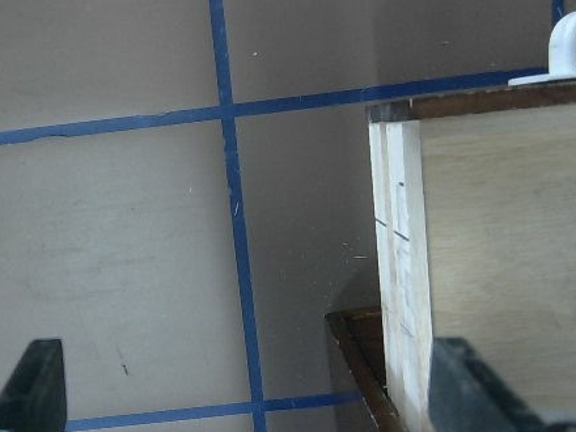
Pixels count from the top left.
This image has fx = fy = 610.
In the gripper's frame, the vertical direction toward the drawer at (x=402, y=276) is down.
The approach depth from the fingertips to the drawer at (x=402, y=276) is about 15 centimeters.
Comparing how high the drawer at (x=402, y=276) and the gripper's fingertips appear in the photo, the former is higher.
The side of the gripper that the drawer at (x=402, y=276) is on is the right.
